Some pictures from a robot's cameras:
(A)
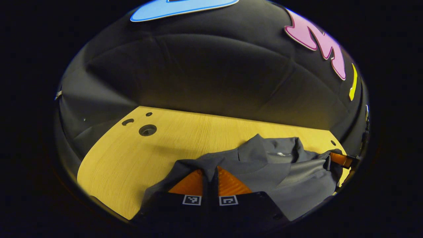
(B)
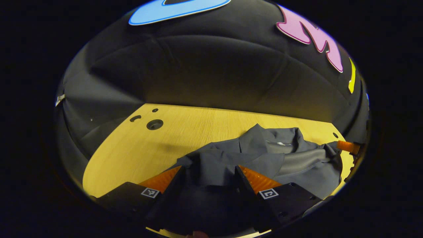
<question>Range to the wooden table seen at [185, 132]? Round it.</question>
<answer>about 11 inches</answer>
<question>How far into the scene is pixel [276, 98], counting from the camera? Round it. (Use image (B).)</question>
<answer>about 12 inches</answer>
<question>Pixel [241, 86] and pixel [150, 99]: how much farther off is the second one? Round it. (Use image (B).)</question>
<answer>about 3 inches</answer>
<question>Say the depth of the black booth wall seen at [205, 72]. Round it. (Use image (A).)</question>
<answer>about 9 inches</answer>
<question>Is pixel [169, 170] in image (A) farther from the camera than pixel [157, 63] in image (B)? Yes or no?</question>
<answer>no</answer>
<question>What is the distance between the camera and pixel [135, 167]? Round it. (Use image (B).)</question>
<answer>about 6 inches</answer>
